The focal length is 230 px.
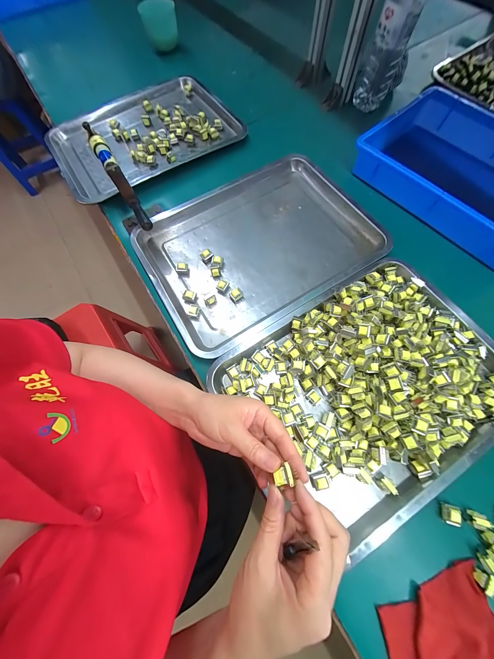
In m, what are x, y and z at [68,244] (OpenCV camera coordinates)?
(-1.296, -0.617, 1.647)

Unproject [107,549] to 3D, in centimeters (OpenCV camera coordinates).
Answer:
(-9.7, 15.3, 15.8)

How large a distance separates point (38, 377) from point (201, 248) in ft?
1.021

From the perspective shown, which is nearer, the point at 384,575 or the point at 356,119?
the point at 384,575

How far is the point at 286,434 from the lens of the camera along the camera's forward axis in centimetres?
23.8

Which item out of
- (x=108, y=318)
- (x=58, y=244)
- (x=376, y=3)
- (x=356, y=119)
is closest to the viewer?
(x=376, y=3)

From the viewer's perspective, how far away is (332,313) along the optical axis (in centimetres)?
33.7

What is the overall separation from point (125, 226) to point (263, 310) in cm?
31.8

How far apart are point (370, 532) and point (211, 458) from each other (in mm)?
233

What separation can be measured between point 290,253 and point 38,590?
1.492 feet

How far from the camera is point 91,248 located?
1638 millimetres

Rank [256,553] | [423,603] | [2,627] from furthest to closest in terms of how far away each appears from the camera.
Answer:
[423,603] > [256,553] > [2,627]

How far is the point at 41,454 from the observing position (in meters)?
0.170

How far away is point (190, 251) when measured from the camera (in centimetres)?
42.2

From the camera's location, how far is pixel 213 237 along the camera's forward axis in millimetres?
432

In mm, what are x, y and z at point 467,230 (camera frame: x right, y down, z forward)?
(366, -165, 377)

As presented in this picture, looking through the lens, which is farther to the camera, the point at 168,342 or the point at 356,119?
the point at 168,342

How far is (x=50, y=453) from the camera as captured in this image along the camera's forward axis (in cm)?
17.3

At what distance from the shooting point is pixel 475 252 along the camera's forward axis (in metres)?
0.388

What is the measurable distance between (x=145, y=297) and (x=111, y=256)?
0.379m

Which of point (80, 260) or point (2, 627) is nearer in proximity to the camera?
point (2, 627)

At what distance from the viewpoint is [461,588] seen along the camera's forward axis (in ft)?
0.837

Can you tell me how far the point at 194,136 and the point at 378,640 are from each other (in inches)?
33.90
